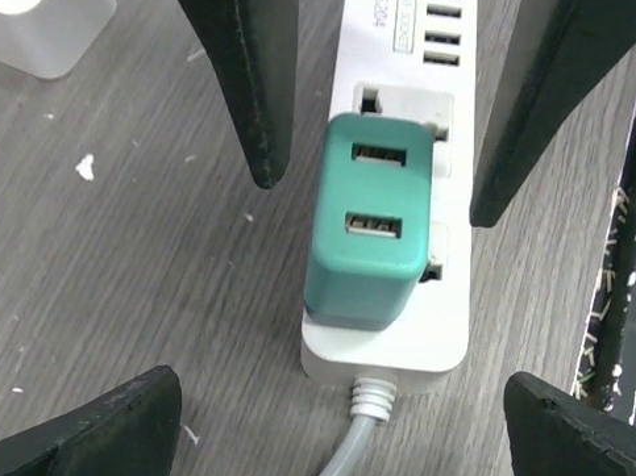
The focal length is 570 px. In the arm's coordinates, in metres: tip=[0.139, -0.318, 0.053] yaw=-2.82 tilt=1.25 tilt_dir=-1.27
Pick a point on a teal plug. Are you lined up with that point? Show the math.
Teal plug: pixel (369, 222)
Going straight down, the gripper lands at: (336, 412)
Error right in the image ≈ 0.005 m
Error up in the image ≈ 0.028 m
Image right, in the arm's axes = (cos(yaw), sin(yaw)) = (cos(-2.82), sin(-2.82)) = (-0.949, -0.316)
Image up, in the arm's axes = (-sin(yaw), cos(yaw)) = (0.316, -0.949)
Move = error right × image right + error up × image up = 0.005 × (-0.949, -0.316) + 0.028 × (0.316, -0.949) = (0.004, -0.028) m
New position = tip + move = (0.139, -0.318) + (0.004, -0.028) = (0.143, -0.346) m
Distance to move = √(0.004² + (-0.028)²) = 0.028 m
Lined up (within 0.02 m)? 0.028 ≥ 0.02, so no
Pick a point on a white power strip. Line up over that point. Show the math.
White power strip: pixel (386, 351)
Going straight down, the gripper lands at: (336, 412)
Error right in the image ≈ 0.013 m
Error up in the image ≈ 0.011 m
Image right, in the arm's axes = (cos(yaw), sin(yaw)) = (cos(-2.82), sin(-2.82)) = (-0.949, -0.316)
Image up, in the arm's axes = (-sin(yaw), cos(yaw)) = (0.316, -0.949)
Move = error right × image right + error up × image up = 0.013 × (-0.949, -0.316) + 0.011 × (0.316, -0.949) = (-0.009, -0.015) m
New position = tip + move = (0.139, -0.318) + (-0.009, -0.015) = (0.130, -0.333) m
Distance to move = √((-0.009)² + (-0.015)²) = 0.017 m
Lined up before the move (within 0.02 m)? 0.017 < 0.02, so yes
